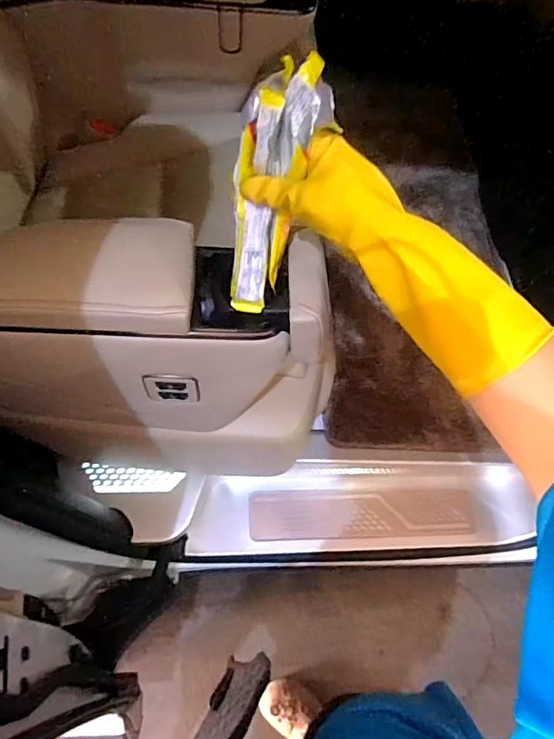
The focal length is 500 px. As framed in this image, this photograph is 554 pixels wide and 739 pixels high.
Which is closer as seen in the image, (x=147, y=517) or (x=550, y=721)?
(x=550, y=721)

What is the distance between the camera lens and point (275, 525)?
1.023m

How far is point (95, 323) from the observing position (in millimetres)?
431

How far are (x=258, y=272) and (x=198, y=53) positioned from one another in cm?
55.2

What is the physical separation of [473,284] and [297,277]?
0.163 m

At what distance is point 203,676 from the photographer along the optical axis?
1203mm

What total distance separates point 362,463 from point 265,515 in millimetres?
223

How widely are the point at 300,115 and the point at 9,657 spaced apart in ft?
1.849

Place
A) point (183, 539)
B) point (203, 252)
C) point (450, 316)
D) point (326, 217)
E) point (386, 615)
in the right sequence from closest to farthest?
point (450, 316)
point (326, 217)
point (203, 252)
point (183, 539)
point (386, 615)

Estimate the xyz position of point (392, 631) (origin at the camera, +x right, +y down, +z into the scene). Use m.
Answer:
(0.275, 0.627, 1.206)

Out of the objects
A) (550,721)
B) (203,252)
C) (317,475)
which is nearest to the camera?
(550,721)

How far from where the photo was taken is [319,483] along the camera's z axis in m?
1.016

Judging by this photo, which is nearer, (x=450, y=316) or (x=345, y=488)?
(x=450, y=316)

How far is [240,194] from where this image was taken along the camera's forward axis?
16.47 inches

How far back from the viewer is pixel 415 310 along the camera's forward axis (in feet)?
1.185

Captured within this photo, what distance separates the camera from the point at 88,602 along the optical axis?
0.932m

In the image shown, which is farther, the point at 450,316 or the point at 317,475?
the point at 317,475

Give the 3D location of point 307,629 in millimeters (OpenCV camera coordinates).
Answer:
(76, 643, 1249)

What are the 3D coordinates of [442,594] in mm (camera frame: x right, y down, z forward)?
(389, 527, 1184)

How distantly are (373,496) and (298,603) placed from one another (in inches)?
17.41

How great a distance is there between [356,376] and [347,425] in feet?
0.315

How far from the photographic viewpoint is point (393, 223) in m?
0.359

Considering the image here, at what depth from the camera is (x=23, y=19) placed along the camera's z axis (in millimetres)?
759
